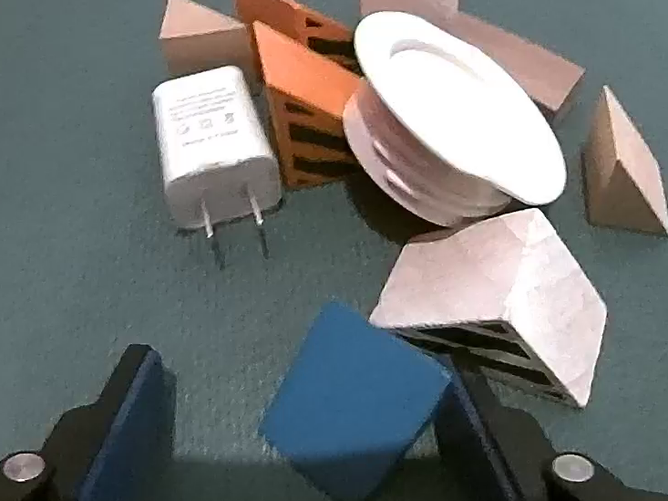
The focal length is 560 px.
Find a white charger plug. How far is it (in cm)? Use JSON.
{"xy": [213, 148], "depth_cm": 14.5}
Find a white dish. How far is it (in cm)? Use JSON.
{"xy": [453, 120], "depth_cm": 12.8}
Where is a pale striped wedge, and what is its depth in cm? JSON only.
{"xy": [494, 312], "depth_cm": 10.4}
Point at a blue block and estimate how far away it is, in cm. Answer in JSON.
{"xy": [350, 426], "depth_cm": 10.5}
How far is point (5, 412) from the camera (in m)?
0.126
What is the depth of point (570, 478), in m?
0.070
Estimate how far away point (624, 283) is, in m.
0.132
